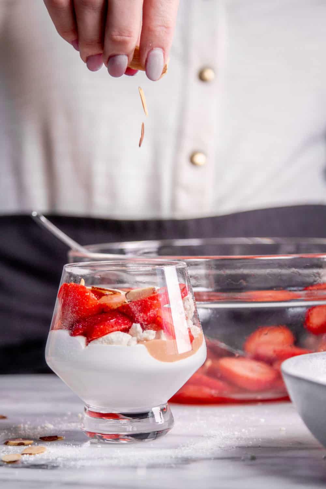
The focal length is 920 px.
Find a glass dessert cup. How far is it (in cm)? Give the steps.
Location: (126, 343)
Opposite edges: (125, 441), (126, 261)
Apparent span = √((126 − 125)² + (441 − 261)²) = 180 px
Actual span ≈ 9.1 cm
Depth = focal length × actual span / apparent span = 920 × 9.1 / 180 = 46.5 cm
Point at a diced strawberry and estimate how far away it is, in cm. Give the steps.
Location: (101, 325)
Opposite edges: (71, 331), (130, 320)
Apparent span = √((130 − 71)² + (331 − 320)²) = 60 px
Actual span ≈ 3.0 cm
Depth = focal length × actual span / apparent span = 920 × 3.0 / 60 = 46.0 cm
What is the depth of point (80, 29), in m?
0.522
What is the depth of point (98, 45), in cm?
52.5
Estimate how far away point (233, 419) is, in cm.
51.4
